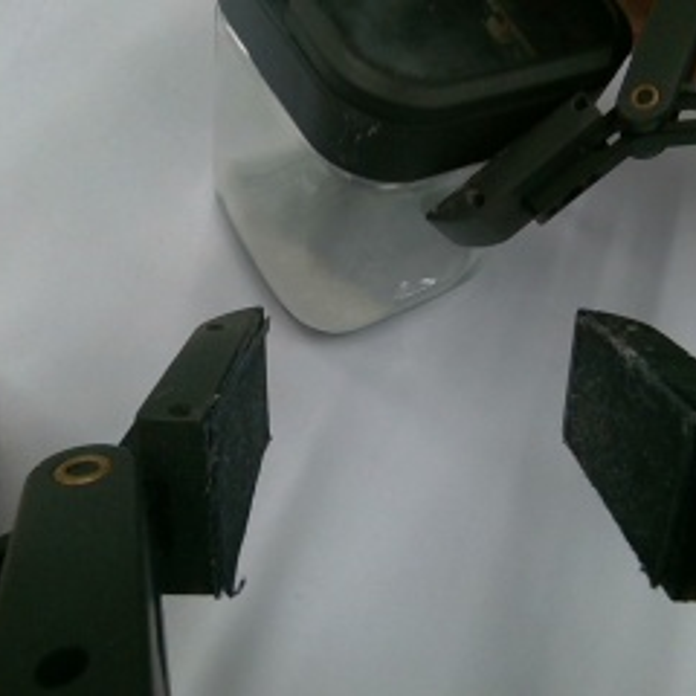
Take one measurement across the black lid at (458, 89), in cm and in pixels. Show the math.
True size ≈ 7.3 cm
Edge pixels: (271, 89), (598, 89)
Apparent size = 598 - 271 = 327 px
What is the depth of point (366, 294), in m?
0.189
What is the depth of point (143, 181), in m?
0.194
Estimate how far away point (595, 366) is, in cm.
9.6
